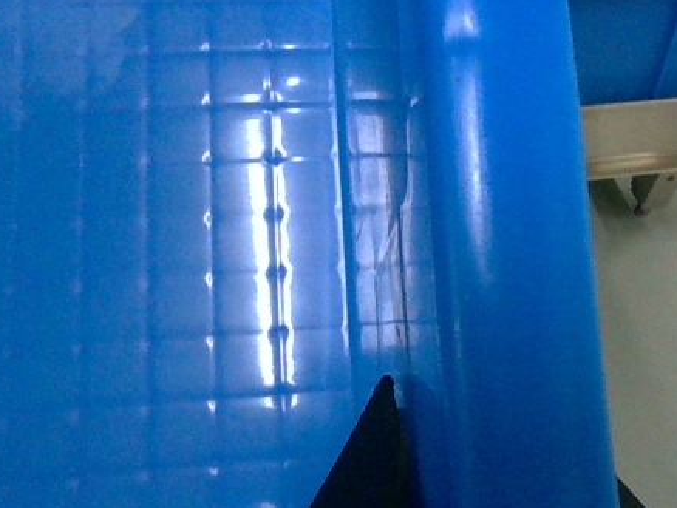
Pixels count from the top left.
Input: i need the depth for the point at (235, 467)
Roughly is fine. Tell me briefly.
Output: Close to 8 in.
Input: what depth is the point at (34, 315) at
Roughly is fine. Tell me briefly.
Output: Approximately 9 in.
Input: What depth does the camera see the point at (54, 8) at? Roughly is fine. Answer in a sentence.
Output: The camera is 9 in from the point at (54, 8).
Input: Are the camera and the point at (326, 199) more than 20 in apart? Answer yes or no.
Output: No.
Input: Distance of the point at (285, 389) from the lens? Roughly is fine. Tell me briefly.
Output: Roughly 8 in.
